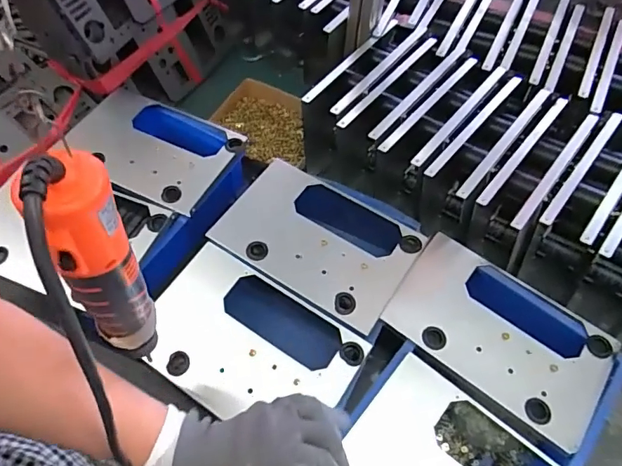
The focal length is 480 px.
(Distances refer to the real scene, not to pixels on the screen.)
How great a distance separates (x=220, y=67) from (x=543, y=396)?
2.335 feet

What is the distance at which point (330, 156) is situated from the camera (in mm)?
715

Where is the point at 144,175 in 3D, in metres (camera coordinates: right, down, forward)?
(-0.214, -0.074, 0.614)

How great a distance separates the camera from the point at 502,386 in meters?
0.490

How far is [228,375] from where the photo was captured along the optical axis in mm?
497

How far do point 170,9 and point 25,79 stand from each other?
0.248m

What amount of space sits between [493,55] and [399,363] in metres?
0.457

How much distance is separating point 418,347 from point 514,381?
0.330 ft

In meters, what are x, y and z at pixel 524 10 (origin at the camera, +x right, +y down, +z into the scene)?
(0.321, -0.335, 0.726)

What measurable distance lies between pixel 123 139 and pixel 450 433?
1.803 feet

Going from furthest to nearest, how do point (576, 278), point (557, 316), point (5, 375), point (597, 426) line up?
point (576, 278), point (557, 316), point (597, 426), point (5, 375)

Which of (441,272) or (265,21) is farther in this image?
(265,21)

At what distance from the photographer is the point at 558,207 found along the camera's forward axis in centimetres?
54.6

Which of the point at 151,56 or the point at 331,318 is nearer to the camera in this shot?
the point at 331,318

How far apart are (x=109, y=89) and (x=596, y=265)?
723 mm

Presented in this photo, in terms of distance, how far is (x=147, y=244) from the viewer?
0.556 m

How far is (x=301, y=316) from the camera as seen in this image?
52.9 cm

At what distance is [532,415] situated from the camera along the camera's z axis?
47.6cm

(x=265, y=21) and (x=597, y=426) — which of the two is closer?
(x=597, y=426)

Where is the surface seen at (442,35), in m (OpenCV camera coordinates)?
(0.195, -0.292, 0.710)

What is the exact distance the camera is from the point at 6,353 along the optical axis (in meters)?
0.338

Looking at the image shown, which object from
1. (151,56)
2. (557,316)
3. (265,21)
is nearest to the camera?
(557,316)

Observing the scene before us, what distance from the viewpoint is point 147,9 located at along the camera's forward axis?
2.287 ft
